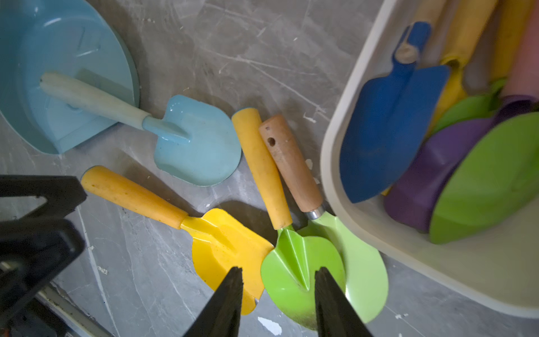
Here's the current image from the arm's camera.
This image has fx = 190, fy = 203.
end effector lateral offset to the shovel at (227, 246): 0.049 meters left.
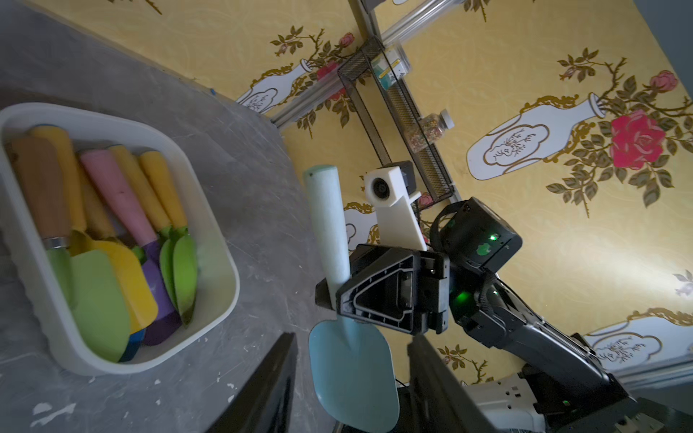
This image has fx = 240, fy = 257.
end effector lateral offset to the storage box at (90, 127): 0.270 meters left.
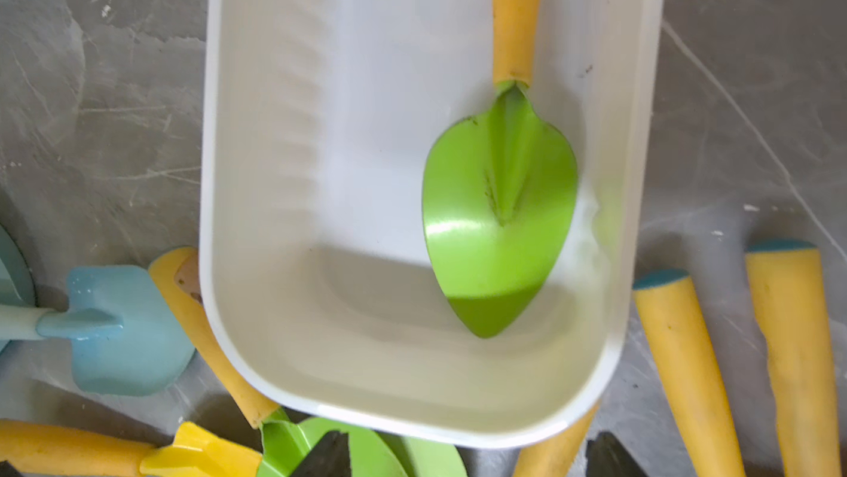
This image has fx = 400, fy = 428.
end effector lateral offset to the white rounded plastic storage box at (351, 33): 0.060 meters left.
